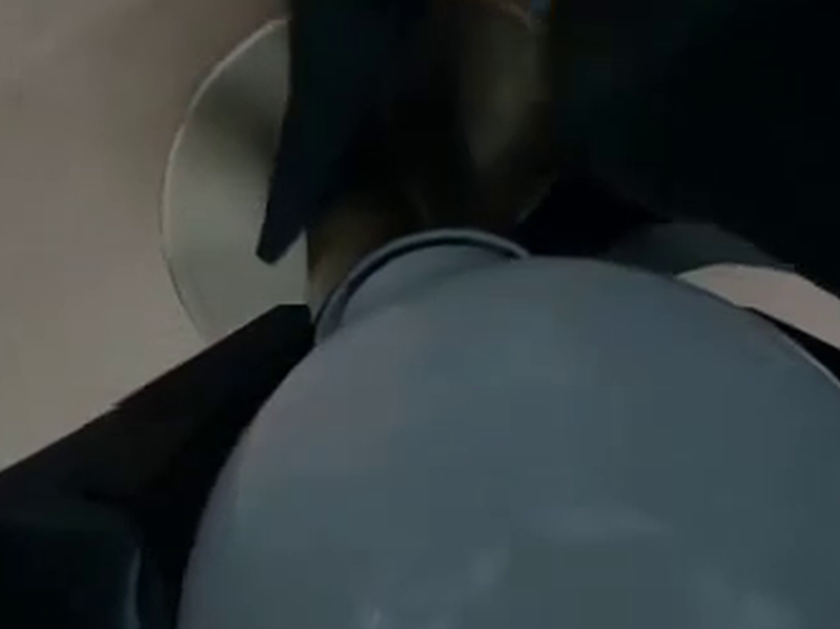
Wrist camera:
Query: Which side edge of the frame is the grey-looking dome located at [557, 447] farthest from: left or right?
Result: left
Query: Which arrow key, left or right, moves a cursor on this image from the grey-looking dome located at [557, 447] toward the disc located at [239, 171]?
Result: left
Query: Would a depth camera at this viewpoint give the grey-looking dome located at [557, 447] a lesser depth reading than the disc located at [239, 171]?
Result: yes
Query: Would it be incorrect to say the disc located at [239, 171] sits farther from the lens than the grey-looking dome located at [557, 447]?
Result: no
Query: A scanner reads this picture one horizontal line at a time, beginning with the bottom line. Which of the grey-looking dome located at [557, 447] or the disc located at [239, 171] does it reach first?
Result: the grey-looking dome
